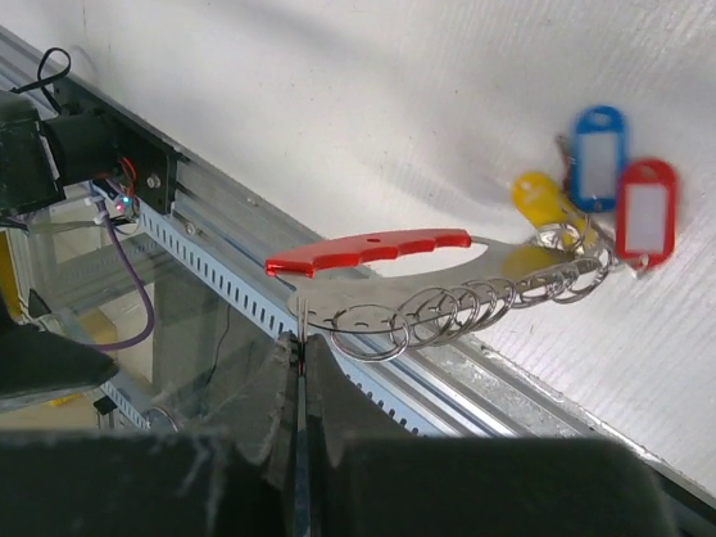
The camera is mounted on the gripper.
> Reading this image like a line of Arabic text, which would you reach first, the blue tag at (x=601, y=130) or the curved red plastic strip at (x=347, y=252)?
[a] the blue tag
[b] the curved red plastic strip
a
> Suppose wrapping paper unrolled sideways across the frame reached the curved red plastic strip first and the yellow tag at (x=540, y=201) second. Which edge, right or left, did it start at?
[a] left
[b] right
a
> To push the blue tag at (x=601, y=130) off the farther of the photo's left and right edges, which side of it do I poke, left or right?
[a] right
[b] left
a
